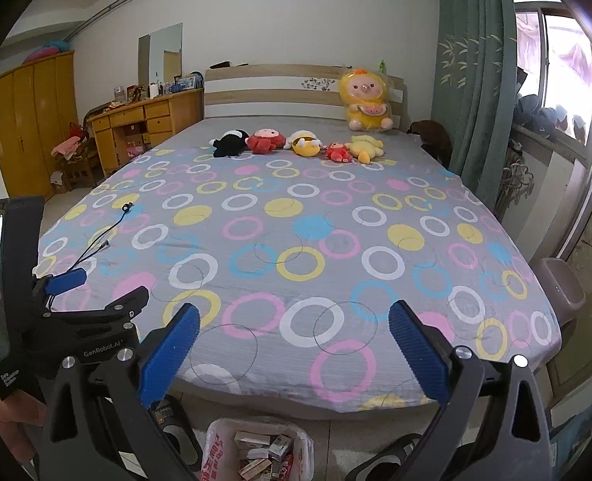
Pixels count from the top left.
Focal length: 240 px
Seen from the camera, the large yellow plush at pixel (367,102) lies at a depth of 1456 mm.
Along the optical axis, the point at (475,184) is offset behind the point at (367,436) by 555 mm.
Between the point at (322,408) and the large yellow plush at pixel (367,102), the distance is 1782 mm.
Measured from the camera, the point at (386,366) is 319 mm away.
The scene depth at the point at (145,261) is 479 mm.
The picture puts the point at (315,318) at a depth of 393 mm.
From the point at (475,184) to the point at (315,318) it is 1332 mm.
